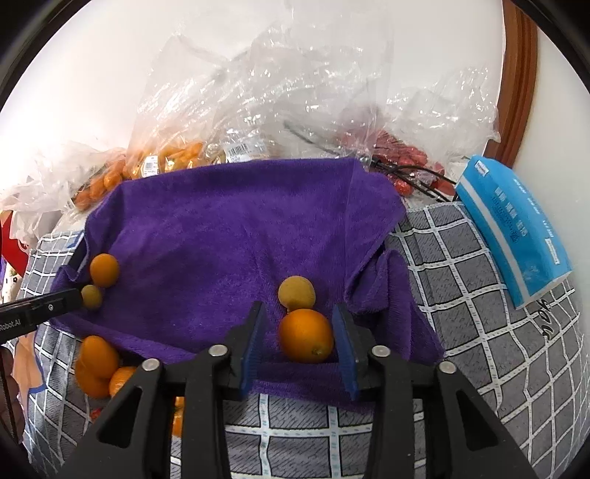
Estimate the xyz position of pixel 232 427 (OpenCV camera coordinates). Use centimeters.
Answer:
(-4.3, 11.2, 10.8)

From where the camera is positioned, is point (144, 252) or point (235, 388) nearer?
point (235, 388)

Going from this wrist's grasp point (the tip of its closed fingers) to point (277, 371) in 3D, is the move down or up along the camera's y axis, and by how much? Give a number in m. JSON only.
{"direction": "down", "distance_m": 0.025}

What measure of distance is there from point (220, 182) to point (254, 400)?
0.22 meters

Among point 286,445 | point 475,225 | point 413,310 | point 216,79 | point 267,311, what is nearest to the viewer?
point 286,445

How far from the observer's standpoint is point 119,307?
0.16 meters

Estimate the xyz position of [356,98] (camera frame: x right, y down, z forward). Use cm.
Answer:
(5.5, -14.8, 17.9)

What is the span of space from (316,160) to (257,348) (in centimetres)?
19.8

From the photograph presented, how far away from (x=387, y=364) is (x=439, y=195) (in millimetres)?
230

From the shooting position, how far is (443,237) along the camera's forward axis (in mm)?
190

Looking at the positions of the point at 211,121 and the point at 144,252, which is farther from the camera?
the point at 211,121

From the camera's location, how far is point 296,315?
111 mm

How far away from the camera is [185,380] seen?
62 mm

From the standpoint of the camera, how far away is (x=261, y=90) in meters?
0.21

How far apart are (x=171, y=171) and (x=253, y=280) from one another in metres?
0.19

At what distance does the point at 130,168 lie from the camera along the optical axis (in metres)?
0.30

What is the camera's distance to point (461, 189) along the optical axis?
20.4cm

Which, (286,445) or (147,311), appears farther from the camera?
(147,311)

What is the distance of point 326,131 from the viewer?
0.23 meters

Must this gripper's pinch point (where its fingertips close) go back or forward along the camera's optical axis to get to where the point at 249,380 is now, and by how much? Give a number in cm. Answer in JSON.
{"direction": "back", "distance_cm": 6.1}

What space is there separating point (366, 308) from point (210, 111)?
1.022 feet

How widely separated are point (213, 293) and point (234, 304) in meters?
0.02

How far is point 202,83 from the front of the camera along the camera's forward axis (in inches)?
9.33

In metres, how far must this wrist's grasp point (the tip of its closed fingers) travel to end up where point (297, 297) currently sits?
0.02

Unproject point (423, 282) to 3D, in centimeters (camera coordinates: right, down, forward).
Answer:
(10.3, 2.6, 16.8)

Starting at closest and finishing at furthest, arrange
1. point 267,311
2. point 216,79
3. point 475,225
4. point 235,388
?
point 235,388 < point 267,311 < point 475,225 < point 216,79

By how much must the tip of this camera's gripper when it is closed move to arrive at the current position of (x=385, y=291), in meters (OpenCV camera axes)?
(0.051, -0.012, 0.002)
